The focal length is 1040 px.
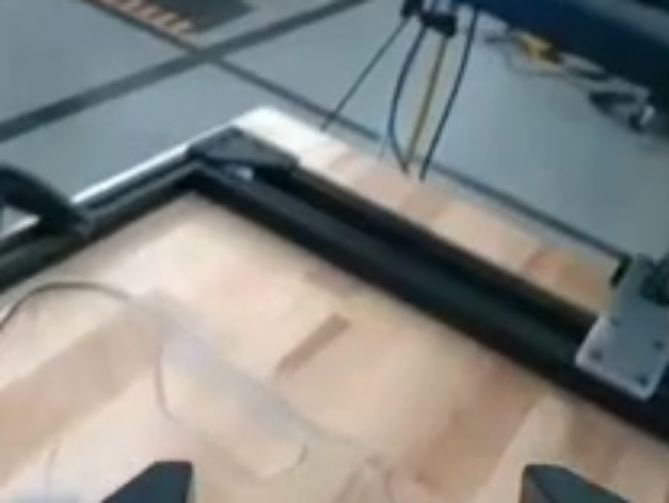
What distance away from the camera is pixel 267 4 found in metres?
3.830

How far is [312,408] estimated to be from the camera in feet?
1.828

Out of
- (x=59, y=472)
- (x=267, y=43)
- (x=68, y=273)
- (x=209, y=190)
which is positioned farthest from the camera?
(x=267, y=43)

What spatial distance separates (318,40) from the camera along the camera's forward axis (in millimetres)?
3691

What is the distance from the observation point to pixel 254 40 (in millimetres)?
3516

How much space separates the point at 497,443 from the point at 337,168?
0.973 ft

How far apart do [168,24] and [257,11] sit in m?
0.447

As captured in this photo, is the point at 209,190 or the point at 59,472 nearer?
the point at 59,472

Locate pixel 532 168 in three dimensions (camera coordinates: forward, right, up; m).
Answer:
(3.192, 0.586, 0.246)

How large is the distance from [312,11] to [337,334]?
340.7cm

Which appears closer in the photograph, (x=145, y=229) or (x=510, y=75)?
(x=145, y=229)

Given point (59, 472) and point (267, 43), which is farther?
point (267, 43)

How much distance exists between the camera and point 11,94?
8.794ft

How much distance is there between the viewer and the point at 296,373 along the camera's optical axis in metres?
0.579

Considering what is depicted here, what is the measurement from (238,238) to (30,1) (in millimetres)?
2803

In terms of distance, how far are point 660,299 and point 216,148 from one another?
0.327 m

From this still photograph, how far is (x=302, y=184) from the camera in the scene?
0.739m

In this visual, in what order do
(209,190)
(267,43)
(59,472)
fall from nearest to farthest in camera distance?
1. (59,472)
2. (209,190)
3. (267,43)

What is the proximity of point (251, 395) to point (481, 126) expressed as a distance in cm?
289.0

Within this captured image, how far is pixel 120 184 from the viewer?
670 mm

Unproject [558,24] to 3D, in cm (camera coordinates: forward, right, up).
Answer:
(94.9, 19.5, 20.0)

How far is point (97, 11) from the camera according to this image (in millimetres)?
3307

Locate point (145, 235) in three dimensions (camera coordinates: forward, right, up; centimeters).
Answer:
(65.3, -12.1, 1.0)
